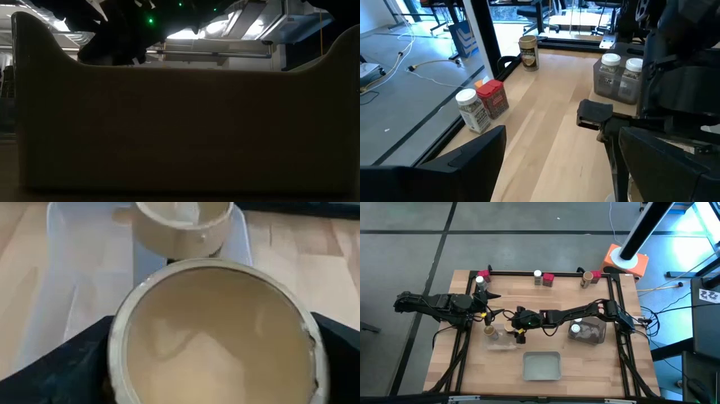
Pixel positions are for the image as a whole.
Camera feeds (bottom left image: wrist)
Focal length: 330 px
I need the distance between the fingertips and the tan cylinder at x=212, y=355.
A) 1 cm B) 7 cm C) 2 cm D) 4 cm
Answer:
C) 2 cm
